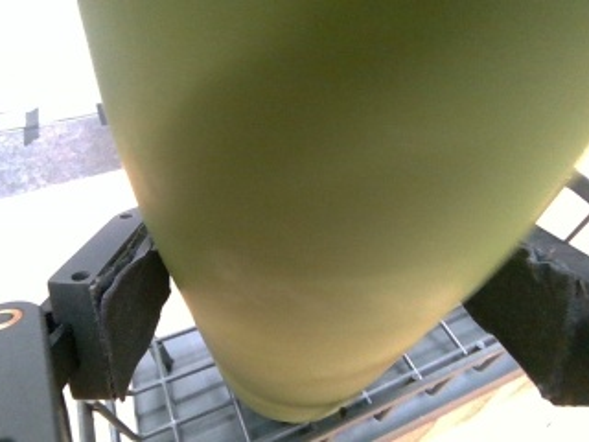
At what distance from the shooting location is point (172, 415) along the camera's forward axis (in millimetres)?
177

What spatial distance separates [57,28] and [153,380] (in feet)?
7.31

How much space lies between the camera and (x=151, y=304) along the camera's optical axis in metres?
0.08

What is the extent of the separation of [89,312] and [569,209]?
37.8 centimetres

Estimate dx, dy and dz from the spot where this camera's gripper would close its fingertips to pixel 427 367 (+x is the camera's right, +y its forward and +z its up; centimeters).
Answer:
(5.9, 8.1, -6.8)

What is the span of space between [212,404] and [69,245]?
0.569 ft

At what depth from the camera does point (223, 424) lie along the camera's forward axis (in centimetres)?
17.8

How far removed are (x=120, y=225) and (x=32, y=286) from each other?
22.5 centimetres

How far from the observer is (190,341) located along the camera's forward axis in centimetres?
20.9

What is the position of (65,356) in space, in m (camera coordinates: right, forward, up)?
(-0.039, 0.066, -0.023)

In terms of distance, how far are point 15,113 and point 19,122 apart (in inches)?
2.48

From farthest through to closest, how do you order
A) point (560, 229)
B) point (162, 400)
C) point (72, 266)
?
point (560, 229), point (162, 400), point (72, 266)

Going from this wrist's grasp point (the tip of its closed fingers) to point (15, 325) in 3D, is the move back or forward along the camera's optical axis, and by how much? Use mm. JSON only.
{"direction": "back", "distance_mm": 51}

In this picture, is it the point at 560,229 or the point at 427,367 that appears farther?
the point at 560,229

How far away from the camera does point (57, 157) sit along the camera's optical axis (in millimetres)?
1302

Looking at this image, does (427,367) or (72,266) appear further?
(427,367)

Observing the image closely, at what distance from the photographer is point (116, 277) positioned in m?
0.07

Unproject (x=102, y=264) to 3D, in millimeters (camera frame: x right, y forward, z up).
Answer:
(-36, 72, -8)

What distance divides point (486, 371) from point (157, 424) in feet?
0.52

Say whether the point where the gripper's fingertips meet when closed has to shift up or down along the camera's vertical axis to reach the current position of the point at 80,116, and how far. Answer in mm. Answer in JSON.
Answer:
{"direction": "up", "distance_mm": 391}

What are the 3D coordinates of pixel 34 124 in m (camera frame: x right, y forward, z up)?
(-0.956, 1.406, 0.355)

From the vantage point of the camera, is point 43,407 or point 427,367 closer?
point 43,407

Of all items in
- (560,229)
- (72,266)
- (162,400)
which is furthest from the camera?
(560,229)

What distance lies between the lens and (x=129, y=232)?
0.08 meters

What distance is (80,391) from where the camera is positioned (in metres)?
0.07

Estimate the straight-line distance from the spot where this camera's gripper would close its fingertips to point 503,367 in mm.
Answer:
148

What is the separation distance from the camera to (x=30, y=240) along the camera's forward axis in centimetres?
28.4
